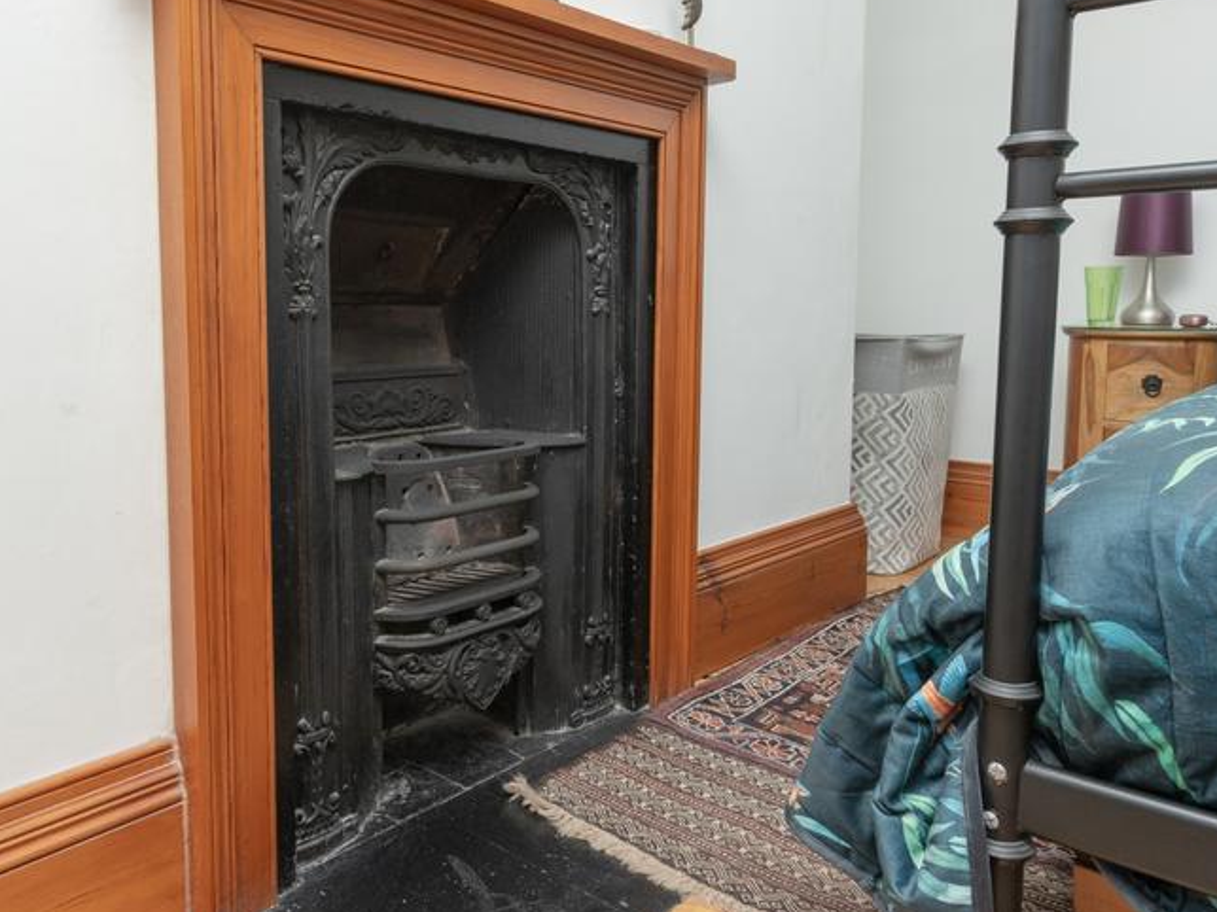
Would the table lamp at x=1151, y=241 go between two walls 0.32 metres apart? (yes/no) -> yes
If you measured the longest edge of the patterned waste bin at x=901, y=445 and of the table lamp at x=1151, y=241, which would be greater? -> the patterned waste bin
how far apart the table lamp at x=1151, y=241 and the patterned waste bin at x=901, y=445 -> approx. 0.7 metres
